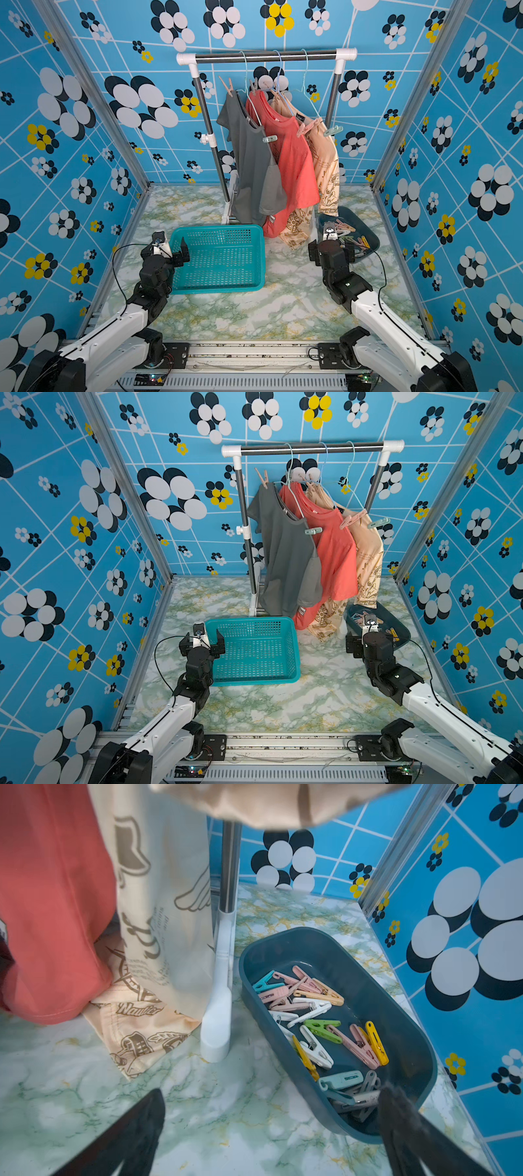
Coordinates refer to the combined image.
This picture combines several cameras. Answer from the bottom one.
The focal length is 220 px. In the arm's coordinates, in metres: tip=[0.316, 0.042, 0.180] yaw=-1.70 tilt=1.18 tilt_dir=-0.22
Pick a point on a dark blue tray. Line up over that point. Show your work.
Dark blue tray: at (415, 1042)
Where the gripper would land: (229, 1143)
Gap right in the picture ≈ 0.213 m
Gap up in the picture ≈ 0.098 m
Picture right, in the arm's axes = (cos(yaw), sin(yaw)) = (cos(-1.70), sin(-1.70)) = (-0.129, -0.992)
Picture up, in the arm's axes = (-sin(yaw), cos(yaw)) = (0.992, -0.129)
Move = gap right × picture right + gap up × picture up = 0.213 × (-0.129, -0.992) + 0.098 × (0.992, -0.129) = (0.070, -0.224) m
New position = tip + move = (0.316, 0.042) + (0.070, -0.224) = (0.386, -0.182) m
Distance to move = √(0.070² + (-0.224)²) = 0.235 m
Already lined up (within 0.02 m)? 0.235 ≥ 0.02, so no
